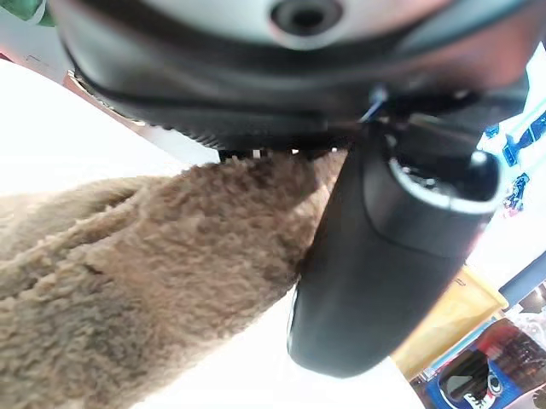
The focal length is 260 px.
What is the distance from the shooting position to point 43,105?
17.1 centimetres

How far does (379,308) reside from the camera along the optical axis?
2.69 inches

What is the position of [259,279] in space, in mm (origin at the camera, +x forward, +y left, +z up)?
(92, 10, -22)

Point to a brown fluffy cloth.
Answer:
(145, 273)

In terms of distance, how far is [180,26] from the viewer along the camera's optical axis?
41mm

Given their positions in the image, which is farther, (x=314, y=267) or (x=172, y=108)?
(x=314, y=267)

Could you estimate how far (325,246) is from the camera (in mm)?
71

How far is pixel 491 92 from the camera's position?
5.2cm

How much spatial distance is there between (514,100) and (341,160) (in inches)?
1.95

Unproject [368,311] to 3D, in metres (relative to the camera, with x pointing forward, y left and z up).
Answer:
(0.070, -0.022, -0.025)

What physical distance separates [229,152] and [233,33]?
0.206 ft

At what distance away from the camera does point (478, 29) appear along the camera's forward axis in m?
0.04

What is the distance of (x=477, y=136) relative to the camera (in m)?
0.06

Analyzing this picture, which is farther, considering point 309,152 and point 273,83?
point 309,152

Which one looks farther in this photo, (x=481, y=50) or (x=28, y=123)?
(x=28, y=123)

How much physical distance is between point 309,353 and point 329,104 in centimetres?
8.0

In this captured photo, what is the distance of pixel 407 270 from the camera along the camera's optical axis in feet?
0.20

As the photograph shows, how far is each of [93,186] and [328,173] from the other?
129 mm
